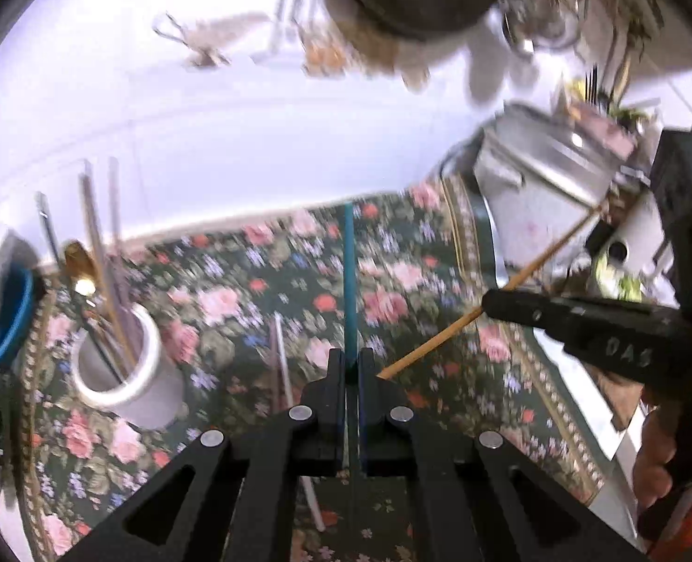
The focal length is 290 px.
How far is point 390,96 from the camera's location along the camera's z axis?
34.8 centimetres

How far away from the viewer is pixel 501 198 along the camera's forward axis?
37.0 centimetres

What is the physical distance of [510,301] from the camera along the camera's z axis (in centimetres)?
14.1

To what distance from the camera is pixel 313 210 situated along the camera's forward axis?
430mm

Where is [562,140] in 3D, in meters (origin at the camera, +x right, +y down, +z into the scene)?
(0.289, -0.193, 0.268)

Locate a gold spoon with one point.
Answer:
(79, 265)

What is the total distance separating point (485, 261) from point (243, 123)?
40.7cm

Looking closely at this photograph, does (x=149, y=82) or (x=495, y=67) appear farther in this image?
(x=495, y=67)

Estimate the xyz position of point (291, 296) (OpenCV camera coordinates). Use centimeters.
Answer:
(-6.8, 1.9, 35.4)

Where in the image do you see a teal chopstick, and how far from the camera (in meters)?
(350, 274), 0.140 meters

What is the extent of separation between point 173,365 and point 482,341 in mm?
369

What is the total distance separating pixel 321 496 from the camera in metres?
0.200

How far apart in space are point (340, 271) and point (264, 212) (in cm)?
14.4

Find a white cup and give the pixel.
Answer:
[133,363]

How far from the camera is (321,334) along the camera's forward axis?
1.056 feet

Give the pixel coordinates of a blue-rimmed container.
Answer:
(12, 307)

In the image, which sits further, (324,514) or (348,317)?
(324,514)

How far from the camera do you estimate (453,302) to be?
38.9 cm

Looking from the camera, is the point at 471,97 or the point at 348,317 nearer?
the point at 348,317

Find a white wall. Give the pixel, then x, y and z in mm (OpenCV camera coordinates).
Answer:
(212, 125), at (-166, -192, 289)

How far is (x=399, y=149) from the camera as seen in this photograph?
42.5cm

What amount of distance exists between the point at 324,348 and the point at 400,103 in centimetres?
35.8
